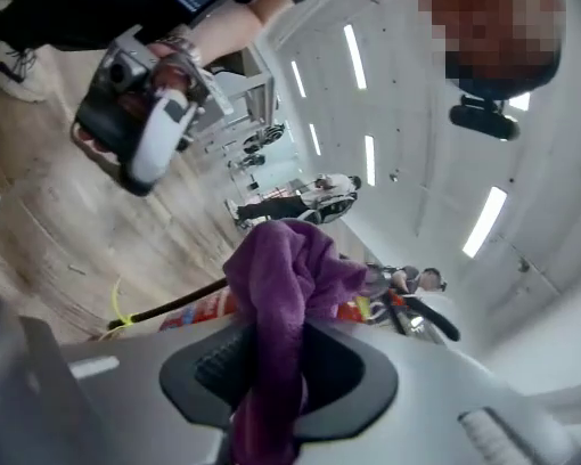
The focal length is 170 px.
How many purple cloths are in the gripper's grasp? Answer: There is one purple cloth in the gripper's grasp.
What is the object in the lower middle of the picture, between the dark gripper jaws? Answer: A purple cloth
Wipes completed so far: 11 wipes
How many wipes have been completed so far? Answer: 11 wipes
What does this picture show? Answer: A gripper holds a bunched purple cloth above a pale surface in a bright, white-ceilinged room, with people and equipment around it.
Next: the cloth at (285, 282) or the spot at pixel (327, 217), which is closer to the camera? Answer: the cloth at (285, 282)
How far from the spot at pixel (327, 217) is the cloth at (285, 282) (millimetres)? Answer: about 1745 mm
